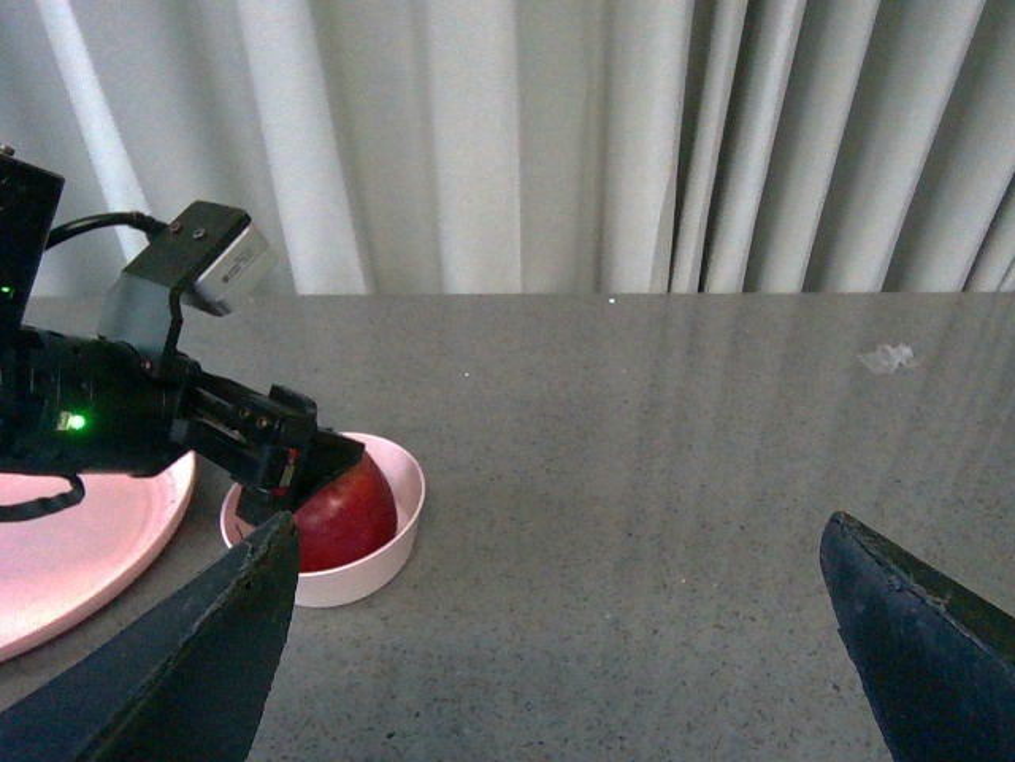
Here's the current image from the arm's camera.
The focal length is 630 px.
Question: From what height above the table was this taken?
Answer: 30.3 cm

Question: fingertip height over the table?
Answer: 23.0 cm

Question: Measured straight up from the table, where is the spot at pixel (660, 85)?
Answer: 22.6 cm

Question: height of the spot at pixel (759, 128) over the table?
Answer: 18.9 cm

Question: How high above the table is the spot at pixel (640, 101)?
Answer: 21.0 cm

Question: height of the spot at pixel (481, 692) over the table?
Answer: 0.0 cm

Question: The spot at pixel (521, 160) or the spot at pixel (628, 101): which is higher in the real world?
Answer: the spot at pixel (628, 101)

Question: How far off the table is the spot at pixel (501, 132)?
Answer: 18.1 cm

